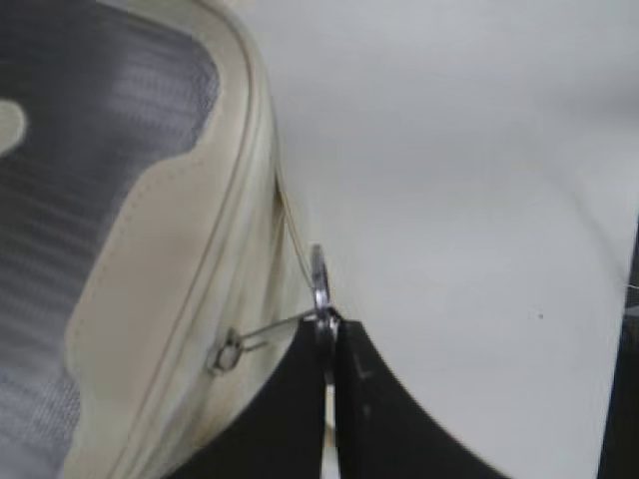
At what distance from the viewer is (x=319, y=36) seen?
1.044ft

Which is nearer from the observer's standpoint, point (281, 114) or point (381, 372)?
point (381, 372)

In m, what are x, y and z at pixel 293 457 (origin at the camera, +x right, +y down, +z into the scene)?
(-0.004, 0.031, 0.066)

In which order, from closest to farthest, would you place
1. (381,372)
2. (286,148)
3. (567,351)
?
(381,372) → (567,351) → (286,148)

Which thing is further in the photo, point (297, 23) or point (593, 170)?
point (297, 23)

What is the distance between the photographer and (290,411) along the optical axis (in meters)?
0.078

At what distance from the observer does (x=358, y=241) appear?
0.273m

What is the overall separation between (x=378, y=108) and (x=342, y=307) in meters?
0.122

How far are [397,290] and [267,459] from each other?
203mm

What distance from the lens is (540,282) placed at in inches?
10.08

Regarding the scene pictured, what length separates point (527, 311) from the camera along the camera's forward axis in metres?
0.252

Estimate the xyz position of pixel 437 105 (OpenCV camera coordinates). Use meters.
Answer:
(0.071, -0.070, 0.294)

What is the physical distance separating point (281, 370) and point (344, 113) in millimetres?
228

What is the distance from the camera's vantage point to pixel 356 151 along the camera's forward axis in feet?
0.951

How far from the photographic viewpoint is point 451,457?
0.217ft

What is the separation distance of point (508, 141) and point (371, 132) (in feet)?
0.255

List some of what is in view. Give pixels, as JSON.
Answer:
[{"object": "zipper", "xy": [229, 352]}]

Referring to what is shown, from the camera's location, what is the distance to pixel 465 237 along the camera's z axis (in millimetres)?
267
